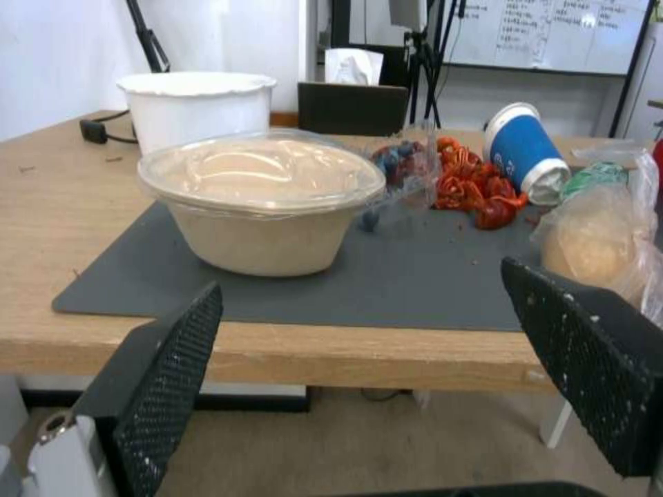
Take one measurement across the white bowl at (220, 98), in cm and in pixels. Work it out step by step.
Actual size ≈ 19.4 cm
Opposite edges: (132, 115), (272, 88)
Size in pixels = √((272 - 132)² + (115 - 88)²) = 143 px
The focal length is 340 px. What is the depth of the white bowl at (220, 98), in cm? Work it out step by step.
Depth = focal length · actual size / size in pixels = 340 · 19.4 / 143 = 46.1 cm
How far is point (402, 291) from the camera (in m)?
0.29
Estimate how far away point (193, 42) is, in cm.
75.6
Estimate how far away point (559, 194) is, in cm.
44.9
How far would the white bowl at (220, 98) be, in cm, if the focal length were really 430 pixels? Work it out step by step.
Depth = focal length · actual size / size in pixels = 430 · 19.4 / 143 = 58.3 cm
